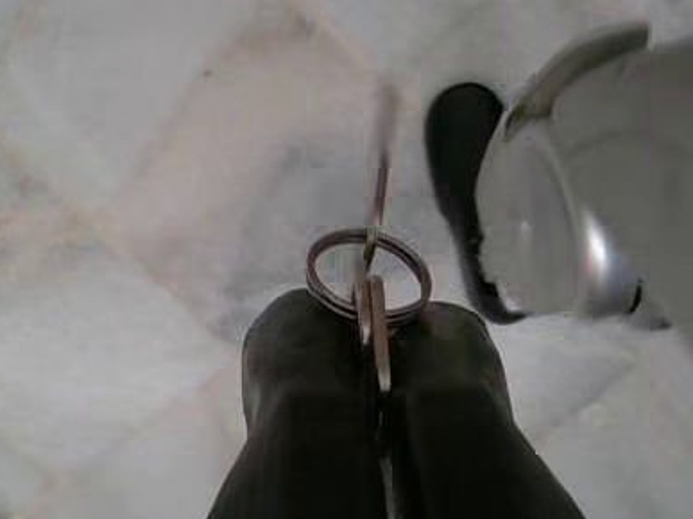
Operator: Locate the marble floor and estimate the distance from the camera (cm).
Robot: [2, 240], 60.4 cm
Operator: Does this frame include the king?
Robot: no
